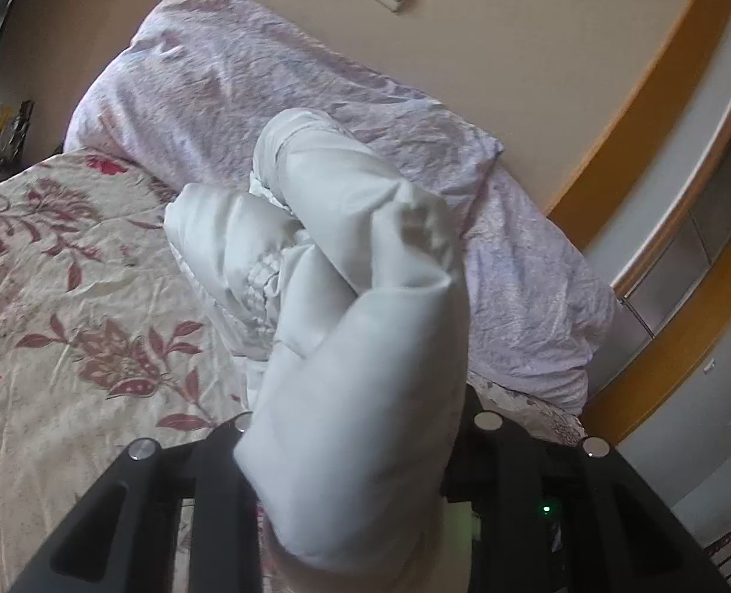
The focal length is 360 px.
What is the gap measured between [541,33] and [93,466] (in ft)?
3.016

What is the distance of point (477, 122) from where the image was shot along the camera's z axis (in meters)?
0.635

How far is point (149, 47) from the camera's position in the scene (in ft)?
1.296

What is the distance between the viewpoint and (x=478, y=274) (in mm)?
635

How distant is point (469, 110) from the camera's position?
2.041 ft

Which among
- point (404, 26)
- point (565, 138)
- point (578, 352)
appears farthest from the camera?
point (578, 352)

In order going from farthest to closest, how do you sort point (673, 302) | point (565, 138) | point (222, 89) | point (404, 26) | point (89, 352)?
point (673, 302)
point (565, 138)
point (404, 26)
point (222, 89)
point (89, 352)

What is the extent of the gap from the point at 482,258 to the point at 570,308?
0.279m

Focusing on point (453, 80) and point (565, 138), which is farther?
point (565, 138)

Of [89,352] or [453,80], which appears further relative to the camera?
[453,80]

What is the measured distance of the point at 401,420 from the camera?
0.064m

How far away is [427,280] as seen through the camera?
68 mm

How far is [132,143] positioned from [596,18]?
939 millimetres

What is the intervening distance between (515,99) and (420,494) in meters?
0.757

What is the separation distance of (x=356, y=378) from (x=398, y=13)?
2.288ft

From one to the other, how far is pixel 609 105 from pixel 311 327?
2.965 ft

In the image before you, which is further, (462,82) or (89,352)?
(462,82)

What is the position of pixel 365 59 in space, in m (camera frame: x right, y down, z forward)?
(-0.001, -0.429, 0.558)

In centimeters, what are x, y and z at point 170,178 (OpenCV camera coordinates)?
(-27.2, -15.8, 43.2)

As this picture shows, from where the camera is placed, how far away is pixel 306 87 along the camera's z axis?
46.6 cm

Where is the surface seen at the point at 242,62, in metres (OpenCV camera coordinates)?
(-0.183, -0.336, 0.427)

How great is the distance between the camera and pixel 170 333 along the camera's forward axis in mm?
301

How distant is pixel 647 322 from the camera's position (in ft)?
4.694
